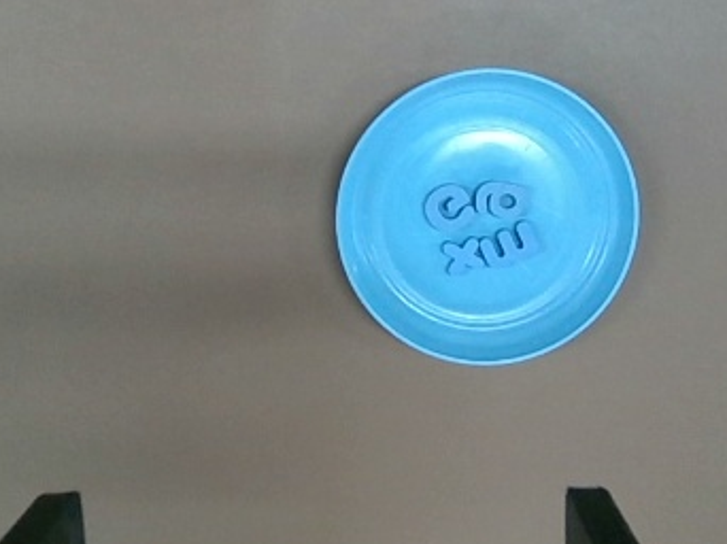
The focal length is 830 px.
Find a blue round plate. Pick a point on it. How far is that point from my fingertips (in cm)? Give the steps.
Where the fingertips would meet: pixel (324, 504), depth ≈ 16.4 cm
Blue round plate: pixel (489, 192), depth ≈ 55.2 cm
Forward = object depth − fingertip depth = 55.2 − 16.4 = 38.8 cm
Right of the fingertips ≈ 8.5 cm
Down from the fingertips ≈ -6.8 cm
Straight-line distance = √(forward² + right² + down²) = √(38.8² + 8.5² + (-6.8)²) = 40.3 cm
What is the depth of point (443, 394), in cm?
58.4
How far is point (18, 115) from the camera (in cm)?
55.4
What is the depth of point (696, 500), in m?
0.595
